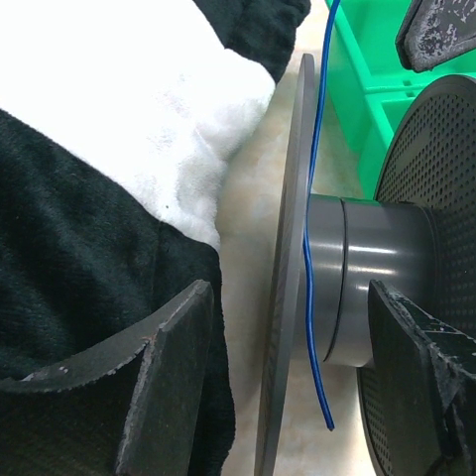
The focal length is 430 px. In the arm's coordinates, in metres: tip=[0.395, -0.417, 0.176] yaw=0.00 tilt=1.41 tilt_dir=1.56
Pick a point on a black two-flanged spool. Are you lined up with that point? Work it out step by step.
Black two-flanged spool: pixel (433, 238)
Where the gripper would land if it went straight down: (290, 293)
Offset right in the picture ≈ 0.061 m
Offset up in the picture ≈ 0.032 m
Picture right, in the arm's axes = (cos(yaw), sin(yaw)) = (cos(0.00), sin(0.00)) = (1.000, 0.000)
Picture up, in the arm's axes = (-sin(yaw), cos(yaw)) = (0.000, 1.000)
Move = offset right × picture right + offset up × picture up = 0.061 × (1.000, 0.000) + 0.032 × (0.000, 1.000) = (0.061, 0.032) m
Goal = tip + move = (0.395, -0.417) + (0.061, 0.032) = (0.456, -0.385) m
Length of the move = √(0.061² + 0.032²) = 0.069 m
Lined up (within 0.02 m)? 0.069 ≥ 0.02, so no
